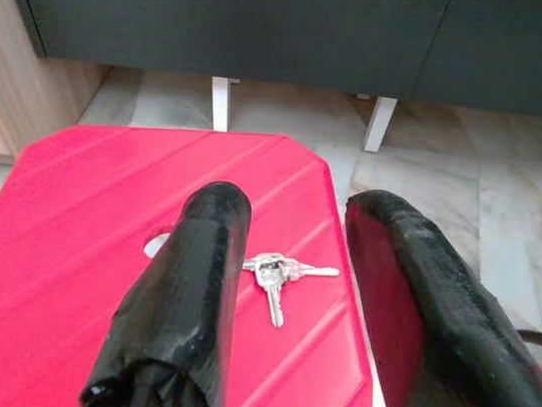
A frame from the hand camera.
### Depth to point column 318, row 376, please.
about 22.8 cm

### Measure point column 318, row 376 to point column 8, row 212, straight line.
about 25.1 cm

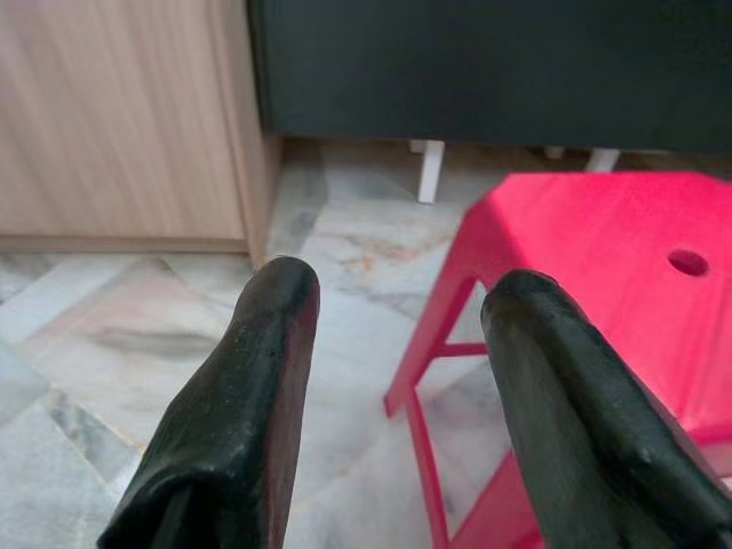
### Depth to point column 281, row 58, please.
about 81.7 cm

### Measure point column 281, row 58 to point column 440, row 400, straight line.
about 65.2 cm

